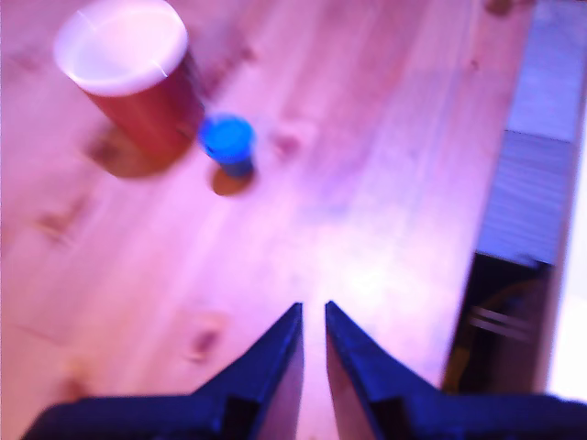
* **measured depth of the point at (344, 137):** 30.6cm.
* **distance from camera to the point at (101, 233):** 28.0cm.
* **the point at (337, 85) → the point at (225, 262) length:** 16.5cm.
* **the point at (477, 171) camera distance:** 29.2cm.
* **the point at (333, 104) camera range:** 31.8cm.
* **the point at (225, 262) depth (from camera):** 27.0cm.
* **d(the point at (238, 33), the point at (477, 171)):** 22.3cm.
* **the point at (238, 33) camera distance:** 35.1cm.
